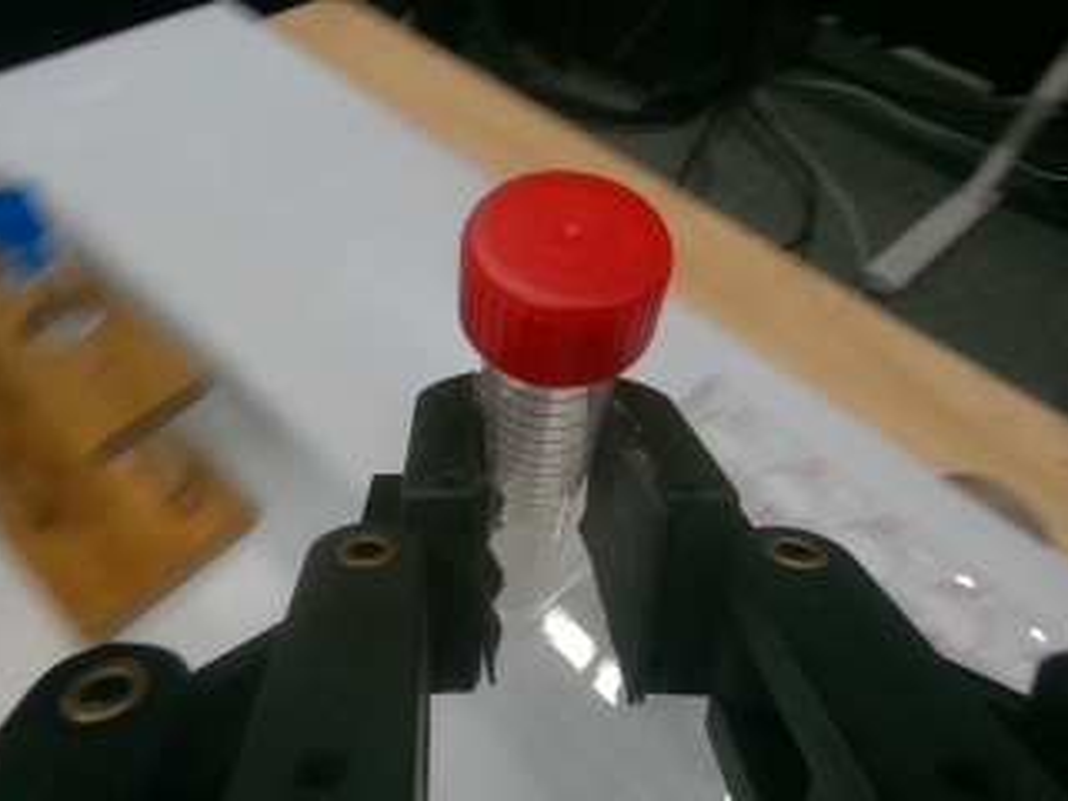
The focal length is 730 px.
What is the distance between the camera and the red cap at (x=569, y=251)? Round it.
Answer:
~6 cm
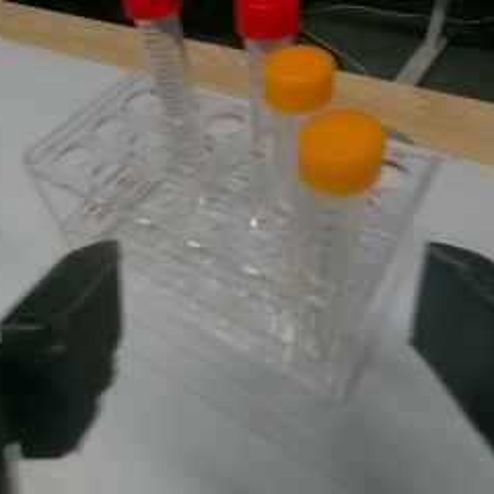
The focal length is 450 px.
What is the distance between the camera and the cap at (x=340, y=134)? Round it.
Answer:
~11 cm
